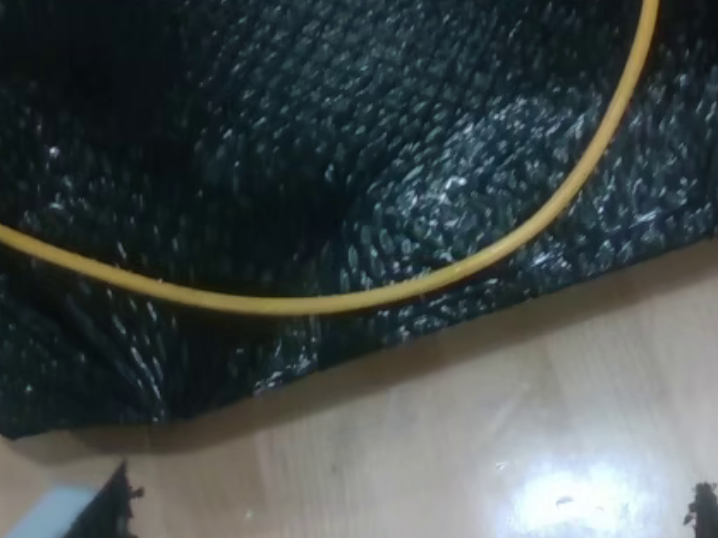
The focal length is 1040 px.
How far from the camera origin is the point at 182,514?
42.8 cm

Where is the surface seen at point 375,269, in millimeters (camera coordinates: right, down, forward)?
(6, 0, 387)

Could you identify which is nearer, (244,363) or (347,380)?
(244,363)

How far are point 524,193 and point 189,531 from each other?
0.190 meters

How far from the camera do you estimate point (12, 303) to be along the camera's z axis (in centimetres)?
40.7

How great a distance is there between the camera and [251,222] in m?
0.399

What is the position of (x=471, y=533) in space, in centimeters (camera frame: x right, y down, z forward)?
(4.4, 10.2, 40.6)

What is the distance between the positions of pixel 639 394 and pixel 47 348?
0.228m

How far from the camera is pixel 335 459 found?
42.3cm

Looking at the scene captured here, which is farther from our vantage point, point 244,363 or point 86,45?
point 86,45

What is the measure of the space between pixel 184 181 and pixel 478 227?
115mm

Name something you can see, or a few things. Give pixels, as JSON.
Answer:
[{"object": "cable", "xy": [352, 298]}]

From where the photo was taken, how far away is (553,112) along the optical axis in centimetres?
39.6

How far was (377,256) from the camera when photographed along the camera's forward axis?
0.388 m

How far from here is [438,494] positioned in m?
0.413

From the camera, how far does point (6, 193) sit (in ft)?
1.367

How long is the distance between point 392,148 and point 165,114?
92 mm
